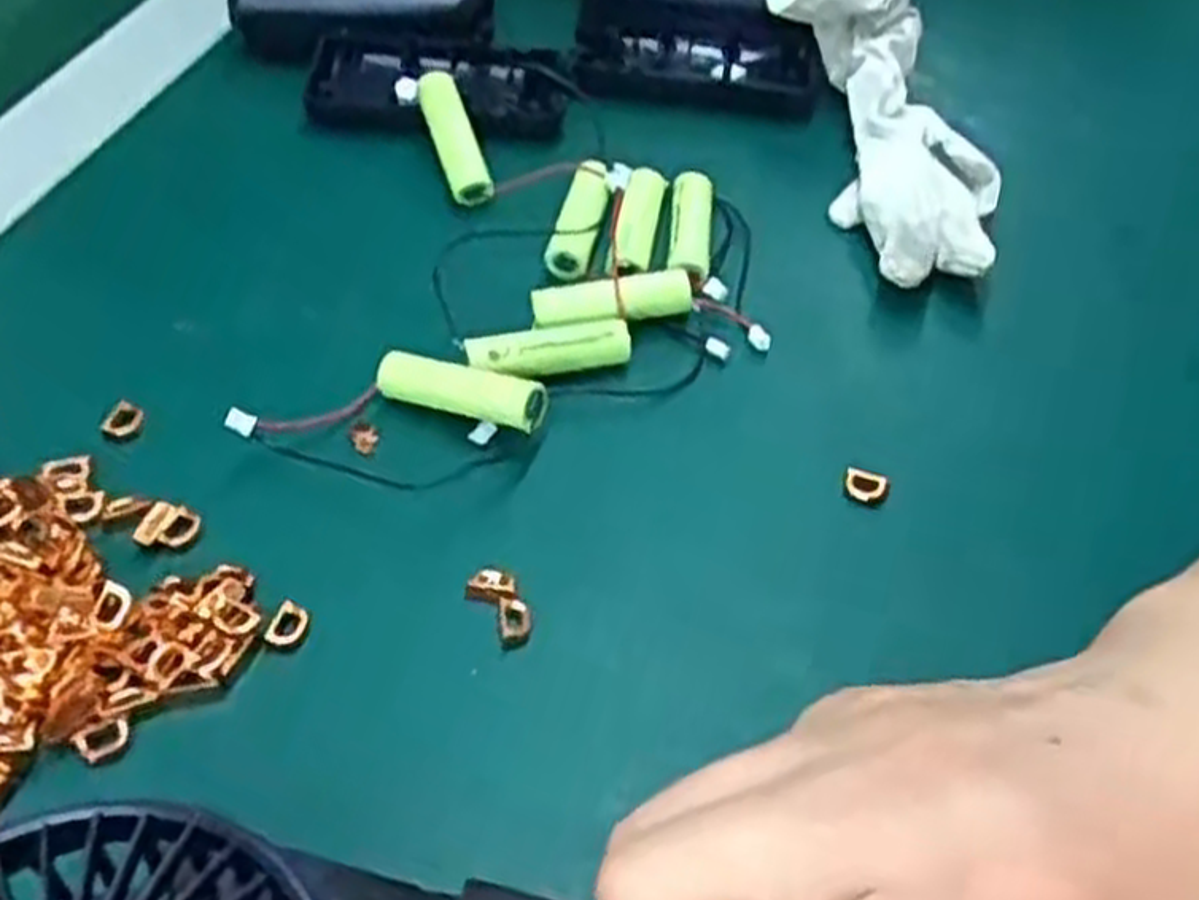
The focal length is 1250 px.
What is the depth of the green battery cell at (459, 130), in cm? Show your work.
Edges: (430, 72), (477, 206)
Actual size ≈ 5.0 cm
Apparent size = √((477 − 430)² + (206 − 72)²) = 142 px
Depth = focal length × actual size / apparent size = 1250 × 5.0 / 142 = 44.0 cm
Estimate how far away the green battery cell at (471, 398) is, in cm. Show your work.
Edges: (376, 370), (545, 413)
Actual size ≈ 5.1 cm
Apparent size = √((545 − 376)² + (413 − 370)²) = 174 px
Depth = focal length × actual size / apparent size = 1250 × 5.1 / 174 = 36.6 cm
